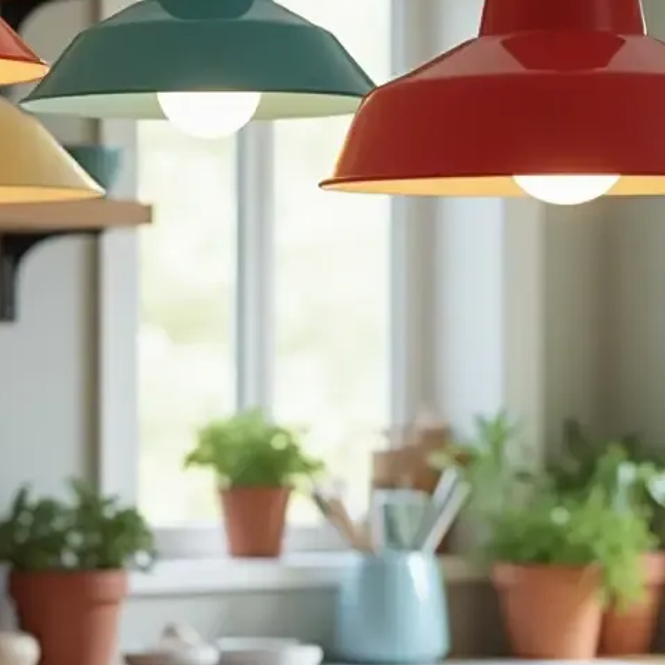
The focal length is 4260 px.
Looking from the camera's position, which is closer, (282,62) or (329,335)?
(282,62)

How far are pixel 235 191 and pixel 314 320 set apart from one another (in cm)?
36

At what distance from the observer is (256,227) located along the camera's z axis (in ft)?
28.2

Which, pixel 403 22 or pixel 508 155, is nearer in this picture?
pixel 508 155

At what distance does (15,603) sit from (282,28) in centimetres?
326

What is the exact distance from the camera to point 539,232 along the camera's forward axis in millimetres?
8908

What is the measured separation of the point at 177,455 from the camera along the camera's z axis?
8387 millimetres

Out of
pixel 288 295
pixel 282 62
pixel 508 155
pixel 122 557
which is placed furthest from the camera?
pixel 288 295

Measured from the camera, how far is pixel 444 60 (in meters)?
3.57

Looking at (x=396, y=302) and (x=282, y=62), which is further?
(x=396, y=302)

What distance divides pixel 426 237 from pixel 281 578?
115cm

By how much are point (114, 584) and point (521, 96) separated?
4.01m

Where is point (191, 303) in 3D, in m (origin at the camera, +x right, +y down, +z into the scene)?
(-0.28, -0.06, 8.46)

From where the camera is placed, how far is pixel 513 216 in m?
8.83

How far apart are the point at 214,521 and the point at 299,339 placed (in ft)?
1.73

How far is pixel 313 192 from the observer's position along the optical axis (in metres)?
8.79

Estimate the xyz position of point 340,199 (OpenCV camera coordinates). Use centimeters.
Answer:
(2, -28, 889)

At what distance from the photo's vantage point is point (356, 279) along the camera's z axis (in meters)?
8.91

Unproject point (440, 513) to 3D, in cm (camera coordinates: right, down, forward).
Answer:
(21, 35, 823)

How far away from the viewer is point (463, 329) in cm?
894

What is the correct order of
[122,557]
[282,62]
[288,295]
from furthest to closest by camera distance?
1. [288,295]
2. [122,557]
3. [282,62]

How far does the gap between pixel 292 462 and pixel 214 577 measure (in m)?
0.31

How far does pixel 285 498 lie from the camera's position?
8.23 metres
